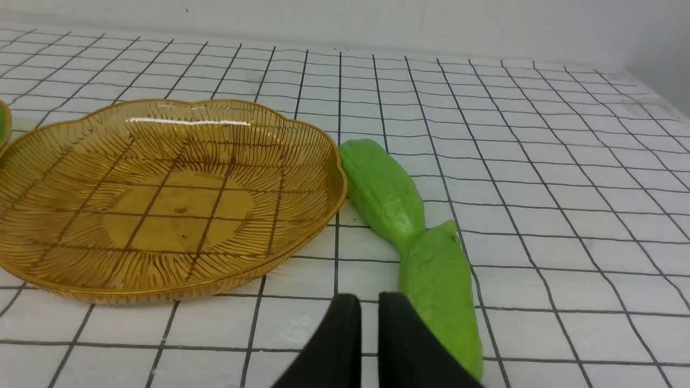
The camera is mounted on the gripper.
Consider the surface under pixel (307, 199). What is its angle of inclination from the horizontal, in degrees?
33°.

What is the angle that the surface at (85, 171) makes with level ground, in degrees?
18°.

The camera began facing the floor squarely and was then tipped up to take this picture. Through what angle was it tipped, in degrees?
56°.

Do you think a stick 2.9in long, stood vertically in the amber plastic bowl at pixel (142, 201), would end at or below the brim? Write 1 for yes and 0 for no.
0

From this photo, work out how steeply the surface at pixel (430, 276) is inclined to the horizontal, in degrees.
10°.

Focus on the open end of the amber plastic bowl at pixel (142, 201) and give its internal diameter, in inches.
9.2in.

